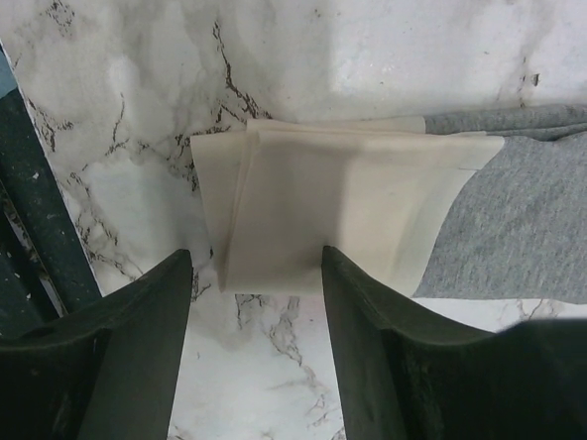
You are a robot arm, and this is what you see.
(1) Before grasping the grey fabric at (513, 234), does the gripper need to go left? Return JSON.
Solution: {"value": false}
